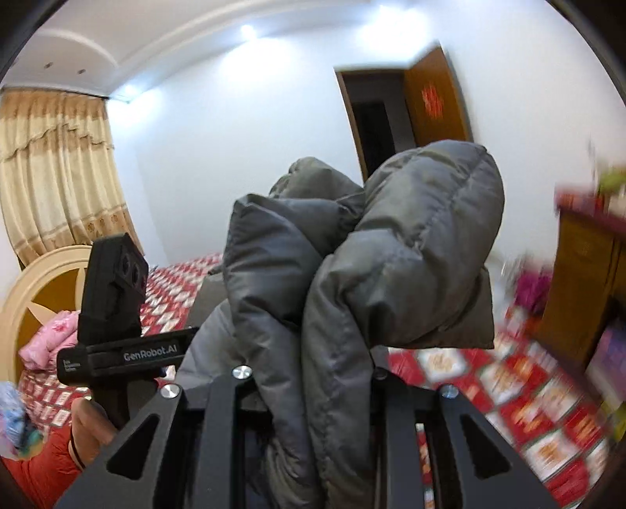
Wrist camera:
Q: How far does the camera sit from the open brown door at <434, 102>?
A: I'd say 1.66m.
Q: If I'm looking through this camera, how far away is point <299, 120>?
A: Close to 2.03m.
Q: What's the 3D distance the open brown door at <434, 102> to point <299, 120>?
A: That's roughly 1.33m.
